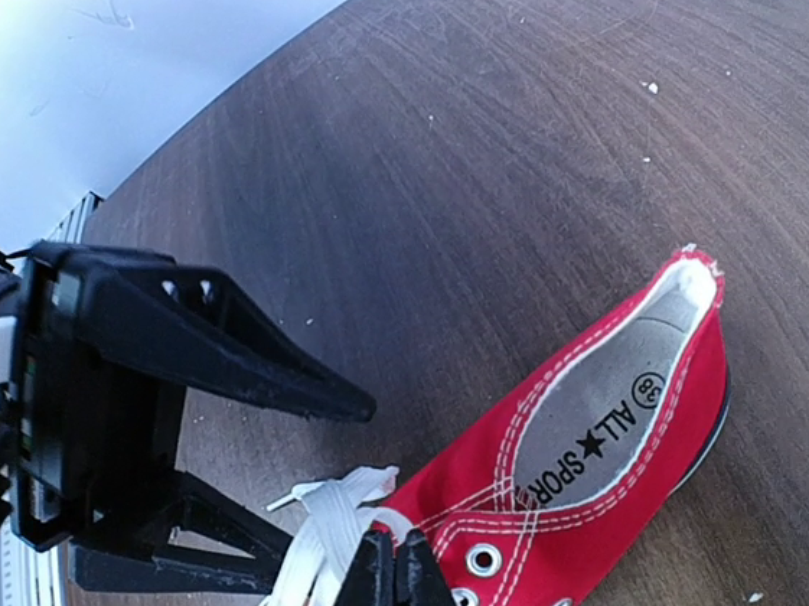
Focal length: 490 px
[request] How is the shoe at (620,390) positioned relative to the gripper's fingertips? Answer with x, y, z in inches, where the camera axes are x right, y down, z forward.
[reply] 3.2, -0.7, 2.6
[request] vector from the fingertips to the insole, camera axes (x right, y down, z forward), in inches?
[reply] 2.8, -0.2, 2.7
